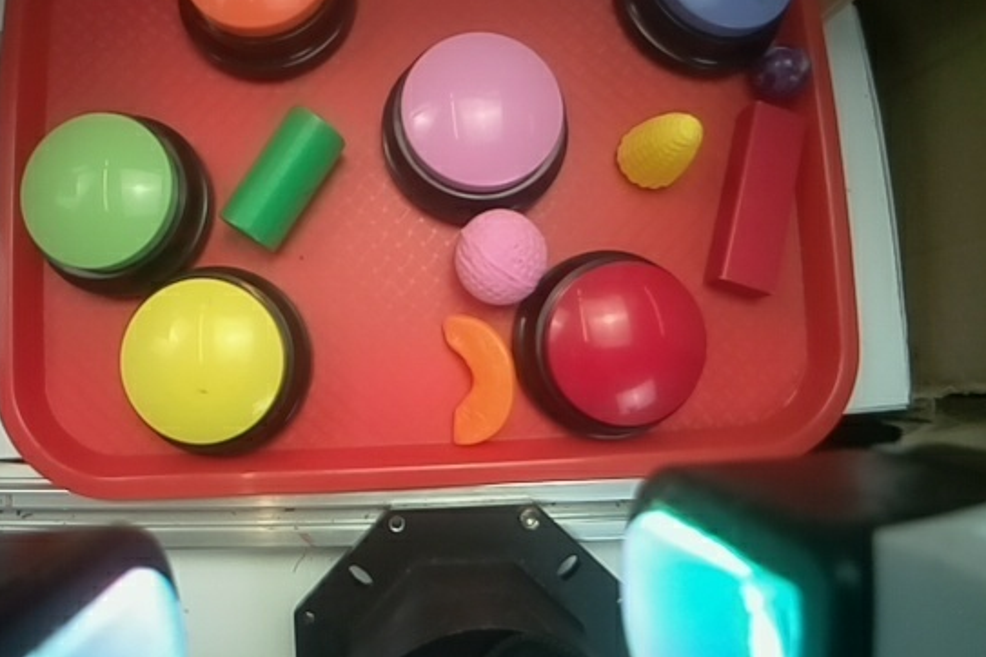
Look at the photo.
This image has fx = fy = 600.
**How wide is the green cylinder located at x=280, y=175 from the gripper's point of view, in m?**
Around 0.030 meters, I'd say.

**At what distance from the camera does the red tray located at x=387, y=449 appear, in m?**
Somewhere near 0.285 meters.

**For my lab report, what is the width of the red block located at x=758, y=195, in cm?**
The red block located at x=758, y=195: about 3.2 centimeters.

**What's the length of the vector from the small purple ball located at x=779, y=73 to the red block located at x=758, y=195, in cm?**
Roughly 6.1 centimeters in a straight line.

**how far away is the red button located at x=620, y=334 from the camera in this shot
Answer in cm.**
I'd estimate 25.5 centimeters.

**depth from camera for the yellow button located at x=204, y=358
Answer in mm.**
I'd estimate 253 millimeters.

